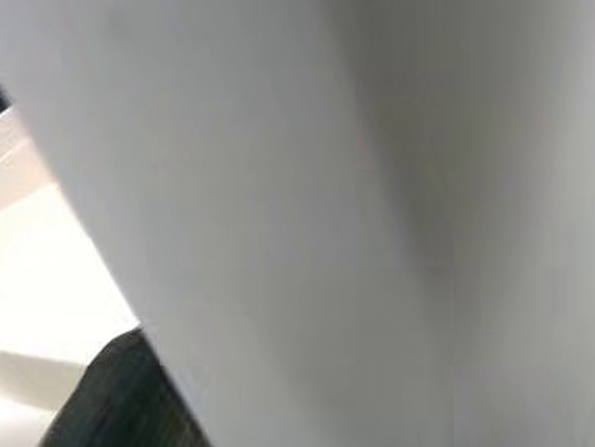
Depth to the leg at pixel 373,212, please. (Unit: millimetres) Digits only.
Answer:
64
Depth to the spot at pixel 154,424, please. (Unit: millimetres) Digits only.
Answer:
67
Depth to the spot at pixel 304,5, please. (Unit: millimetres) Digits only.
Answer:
57
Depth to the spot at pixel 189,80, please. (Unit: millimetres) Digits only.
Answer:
62
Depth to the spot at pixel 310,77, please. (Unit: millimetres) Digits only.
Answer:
59
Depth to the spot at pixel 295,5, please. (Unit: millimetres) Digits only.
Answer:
57
